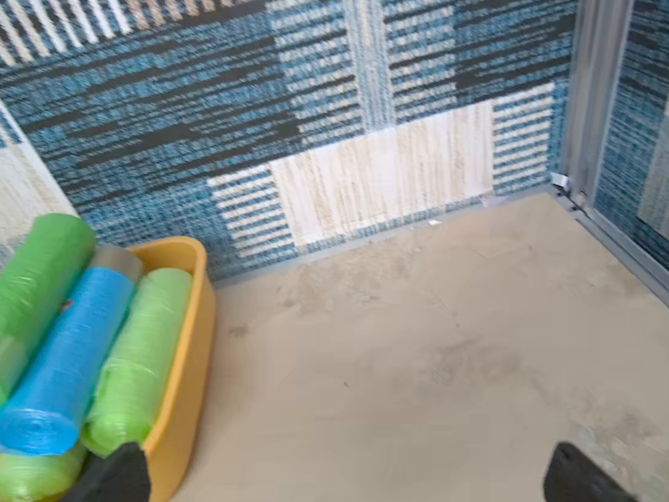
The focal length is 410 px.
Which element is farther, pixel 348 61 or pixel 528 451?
pixel 348 61

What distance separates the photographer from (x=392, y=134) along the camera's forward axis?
17.43 inches

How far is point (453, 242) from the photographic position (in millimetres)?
450

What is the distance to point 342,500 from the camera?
28.9 centimetres

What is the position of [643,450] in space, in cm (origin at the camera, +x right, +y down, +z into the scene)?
(20.9, 12.5, 27.1)

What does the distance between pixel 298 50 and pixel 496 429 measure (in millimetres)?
347

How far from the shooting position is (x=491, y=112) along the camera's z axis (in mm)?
443

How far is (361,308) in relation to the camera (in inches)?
16.37

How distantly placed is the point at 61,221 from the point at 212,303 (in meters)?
0.145

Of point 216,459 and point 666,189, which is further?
point 666,189

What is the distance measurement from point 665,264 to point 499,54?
262mm

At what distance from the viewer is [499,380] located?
0.329m

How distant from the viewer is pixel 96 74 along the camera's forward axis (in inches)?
14.81

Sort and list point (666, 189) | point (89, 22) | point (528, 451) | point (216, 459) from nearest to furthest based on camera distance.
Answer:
1. point (528, 451)
2. point (216, 459)
3. point (89, 22)
4. point (666, 189)

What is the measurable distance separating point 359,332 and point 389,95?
0.741ft

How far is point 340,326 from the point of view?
0.403 meters

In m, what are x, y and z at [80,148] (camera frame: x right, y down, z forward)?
(-0.251, -0.095, 0.411)

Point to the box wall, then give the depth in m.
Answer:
[187,361], 0.331 m
